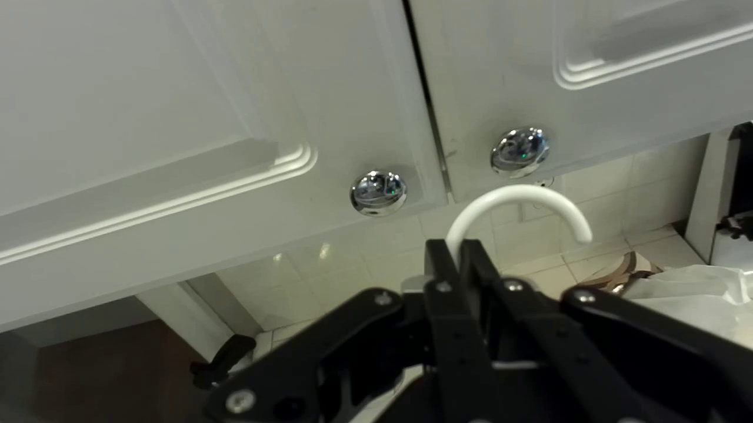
> Would the round chrome knob near (377, 190) go between two walls 7.4cm apart?
Options: No | Yes
Yes
> Estimate the distance that separates the curved hook near (513, 192) and the round chrome knob near (377, 190).
Options: 38.2cm | 82.9cm | 17.6cm | 8.1cm
8.1cm
